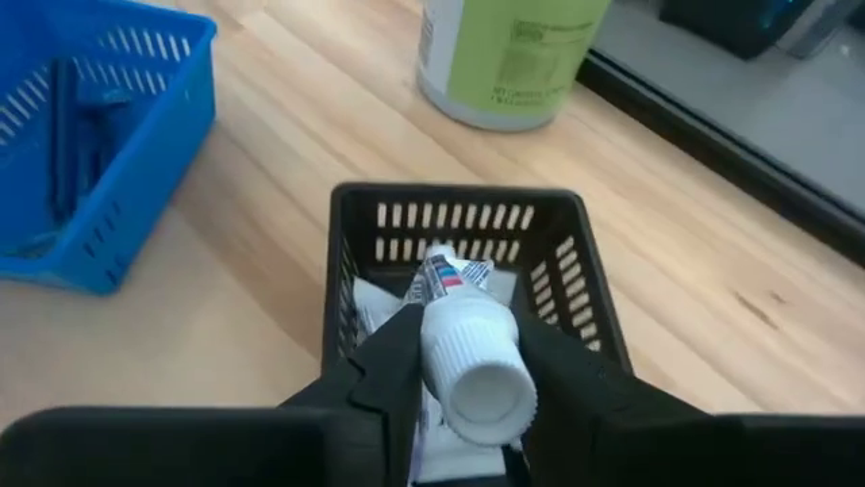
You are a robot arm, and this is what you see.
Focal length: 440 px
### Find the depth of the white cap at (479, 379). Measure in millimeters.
76mm

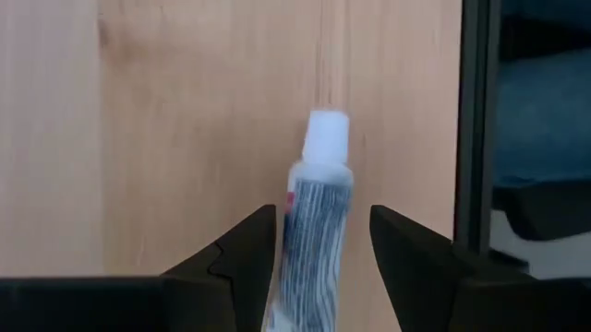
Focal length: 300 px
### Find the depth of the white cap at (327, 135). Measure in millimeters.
119mm

